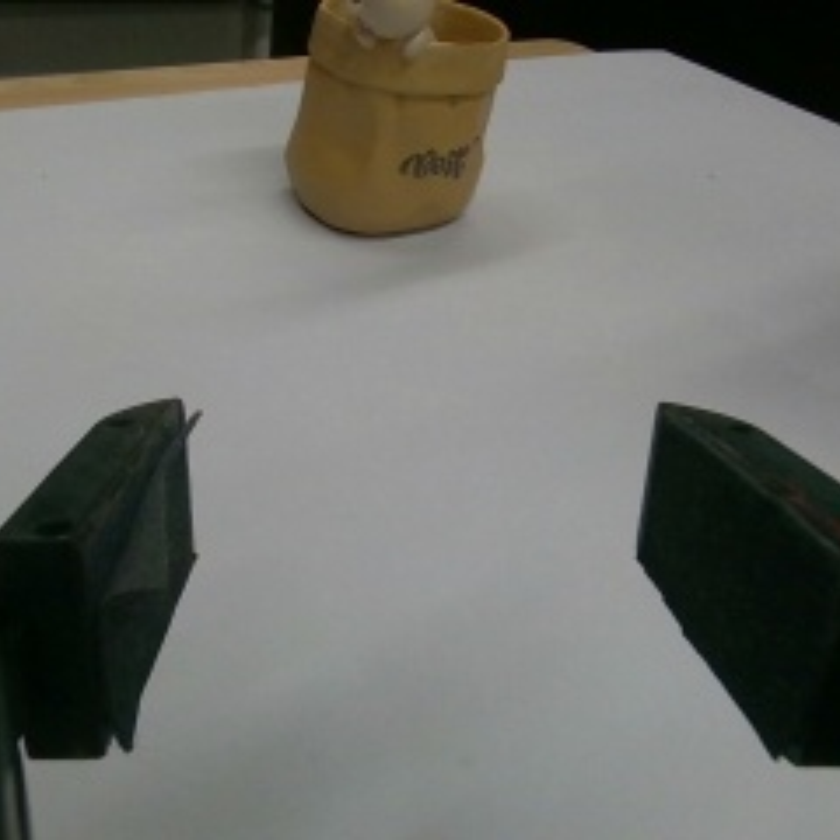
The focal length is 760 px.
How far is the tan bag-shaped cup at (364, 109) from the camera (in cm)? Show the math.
Physical size: about 7.4 cm
Opposite edges: (302, 96), (480, 133)
Size in the image = sqrt((480 - 302)^2 + (133 - 96)^2) = 182 px
Distance from the camera = focal length * physical size / size in the image = 760 * 7.4 / 182 = 30.9 cm
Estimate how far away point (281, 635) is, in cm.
17.6
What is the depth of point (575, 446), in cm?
24.1
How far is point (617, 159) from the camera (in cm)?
43.2
